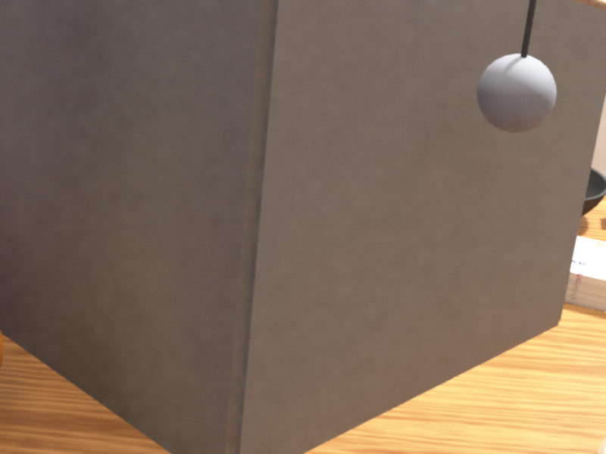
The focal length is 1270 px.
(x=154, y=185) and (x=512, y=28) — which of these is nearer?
(x=154, y=185)

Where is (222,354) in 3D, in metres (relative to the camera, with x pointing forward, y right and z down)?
(0.696, -0.044, 0.070)

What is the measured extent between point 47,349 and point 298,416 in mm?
184

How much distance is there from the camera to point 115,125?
2.348 feet

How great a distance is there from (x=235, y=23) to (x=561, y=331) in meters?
0.427

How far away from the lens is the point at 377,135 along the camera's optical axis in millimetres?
707

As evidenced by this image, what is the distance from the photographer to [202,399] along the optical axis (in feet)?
2.357

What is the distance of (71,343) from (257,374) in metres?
0.156

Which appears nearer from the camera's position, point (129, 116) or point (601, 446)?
point (129, 116)

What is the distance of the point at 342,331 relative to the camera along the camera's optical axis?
29.51 inches

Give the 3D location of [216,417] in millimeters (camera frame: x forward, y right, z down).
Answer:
(713, -49, 107)

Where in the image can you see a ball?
(516, 93)

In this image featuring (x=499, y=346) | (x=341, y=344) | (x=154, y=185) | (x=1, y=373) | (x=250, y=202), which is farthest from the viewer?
(x=499, y=346)

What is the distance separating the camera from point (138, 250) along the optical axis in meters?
0.728

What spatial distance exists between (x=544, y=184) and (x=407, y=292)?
14.1 cm

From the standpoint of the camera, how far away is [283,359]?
28.26 inches

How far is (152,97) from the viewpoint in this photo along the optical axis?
686mm

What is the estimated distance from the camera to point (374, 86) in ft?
2.263
